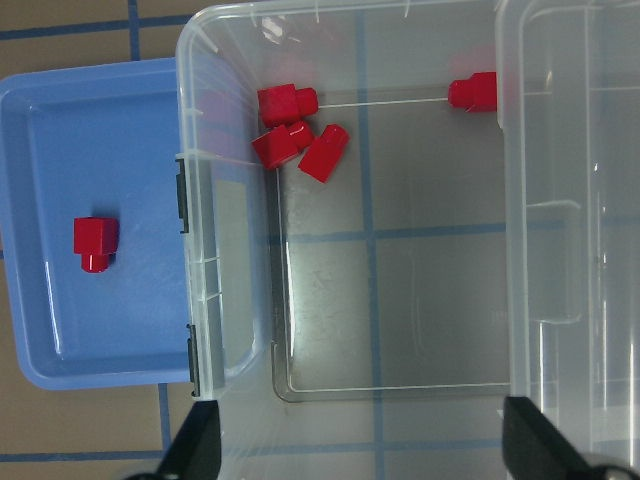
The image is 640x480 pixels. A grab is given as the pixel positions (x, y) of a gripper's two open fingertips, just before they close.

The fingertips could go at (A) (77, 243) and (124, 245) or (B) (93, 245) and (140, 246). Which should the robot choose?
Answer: A

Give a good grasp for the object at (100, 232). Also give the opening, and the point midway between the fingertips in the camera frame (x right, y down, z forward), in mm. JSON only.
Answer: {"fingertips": [[99, 281], [101, 207]], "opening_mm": 76, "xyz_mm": [-229, 3, 478]}

